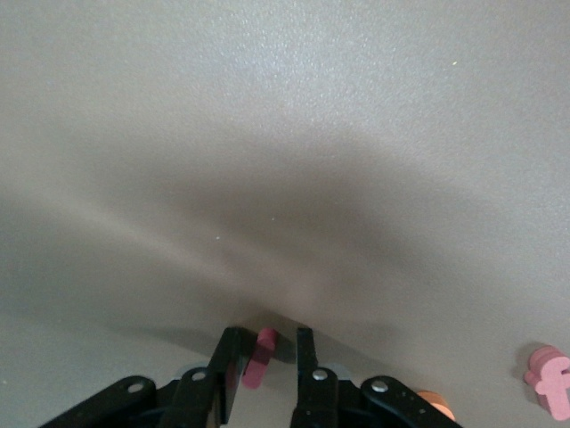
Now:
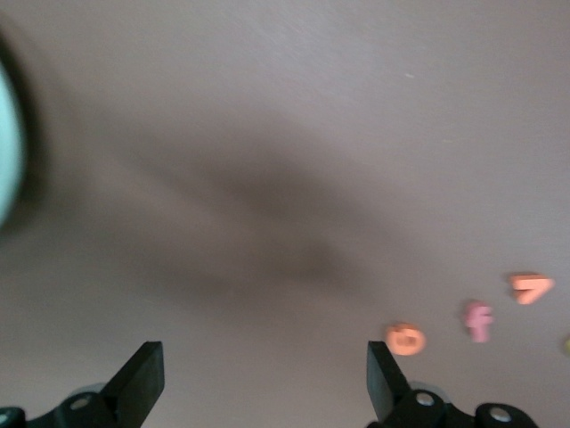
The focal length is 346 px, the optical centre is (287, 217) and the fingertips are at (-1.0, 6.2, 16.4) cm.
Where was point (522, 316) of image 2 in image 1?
out of view
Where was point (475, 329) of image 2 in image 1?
[550, 397]
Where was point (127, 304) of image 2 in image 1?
out of view
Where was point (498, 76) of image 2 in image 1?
out of view
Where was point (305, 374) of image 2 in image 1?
out of view
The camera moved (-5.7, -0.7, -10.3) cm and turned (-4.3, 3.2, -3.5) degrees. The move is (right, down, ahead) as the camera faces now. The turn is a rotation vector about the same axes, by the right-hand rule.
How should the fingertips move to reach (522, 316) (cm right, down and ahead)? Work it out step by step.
Match in image 1: out of view, so can't triangulate
Depth ≈ 27.0 cm
Right of the camera ≈ 18.5 cm
Down from the camera ≈ 7.7 cm
From the fingertips = (right, down, depth) - fingertips = (18.5, 7.7, 27.0) - (-1.0, 6.2, 16.4) = (19.5, 1.5, 10.6) cm
Between the fingers? no
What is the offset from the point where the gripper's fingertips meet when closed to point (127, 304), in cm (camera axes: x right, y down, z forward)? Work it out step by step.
Match in image 1: out of view, so can't triangulate
Depth ≈ 26.5 cm
Right of the camera = (x - centre x) * depth / focal length = (127 - 287) * 26.5 / 346 = -12.3 cm
Down from the camera = (y - centre y) * depth / focal length = (304 - 217) * 26.5 / 346 = 6.7 cm
From the fingertips = (right, down, depth) - fingertips = (-12.3, 6.7, 26.5) - (-1.0, 6.2, 16.4) = (-11.3, 0.5, 10.1) cm
Between the fingers? no
